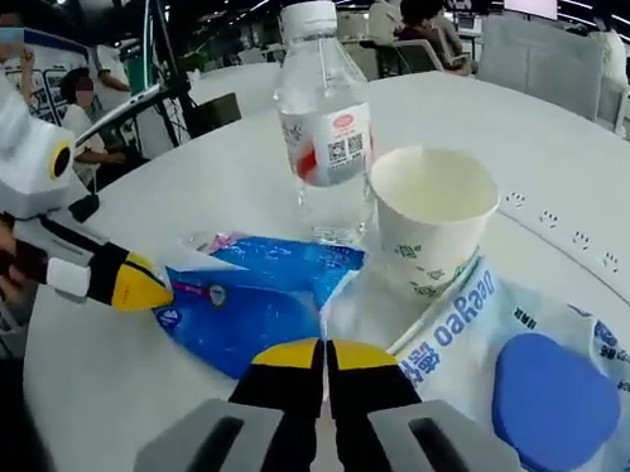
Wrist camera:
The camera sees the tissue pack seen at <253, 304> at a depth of 16.3 cm.
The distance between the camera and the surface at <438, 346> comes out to 13.8 cm.
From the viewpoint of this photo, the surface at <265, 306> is 16.0 cm away.
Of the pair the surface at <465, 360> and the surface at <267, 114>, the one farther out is the surface at <267, 114>.
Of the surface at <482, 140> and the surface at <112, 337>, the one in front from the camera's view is the surface at <112, 337>.
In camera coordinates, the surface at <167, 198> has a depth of 34.6 cm.
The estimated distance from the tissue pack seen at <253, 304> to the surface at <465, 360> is 14.0 cm.
